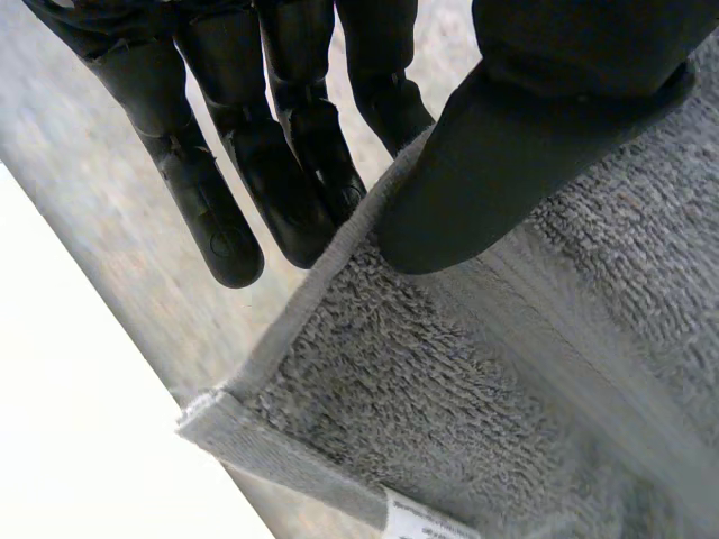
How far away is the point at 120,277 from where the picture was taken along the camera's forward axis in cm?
74.2

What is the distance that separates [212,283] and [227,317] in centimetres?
6.0

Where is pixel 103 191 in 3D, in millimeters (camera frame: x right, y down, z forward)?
(-435, -139, 742)

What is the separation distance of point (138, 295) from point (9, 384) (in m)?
0.219

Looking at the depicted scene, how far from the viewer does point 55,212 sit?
0.753 meters

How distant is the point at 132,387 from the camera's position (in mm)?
716

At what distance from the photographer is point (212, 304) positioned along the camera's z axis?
707 mm

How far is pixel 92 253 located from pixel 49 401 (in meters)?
0.245

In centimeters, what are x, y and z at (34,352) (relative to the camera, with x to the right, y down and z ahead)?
(-51.1, 12.4, 68.5)

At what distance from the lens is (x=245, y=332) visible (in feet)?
2.290

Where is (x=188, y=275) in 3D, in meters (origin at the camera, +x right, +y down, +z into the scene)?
(-0.282, 0.004, 0.719)

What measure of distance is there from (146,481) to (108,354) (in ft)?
0.693

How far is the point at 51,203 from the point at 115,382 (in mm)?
330

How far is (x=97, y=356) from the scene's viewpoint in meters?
0.714

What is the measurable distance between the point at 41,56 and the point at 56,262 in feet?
1.149

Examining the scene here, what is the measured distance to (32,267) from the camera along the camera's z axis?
72.0 centimetres

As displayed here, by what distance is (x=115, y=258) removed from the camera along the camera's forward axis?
742 mm

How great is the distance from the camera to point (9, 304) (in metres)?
0.691
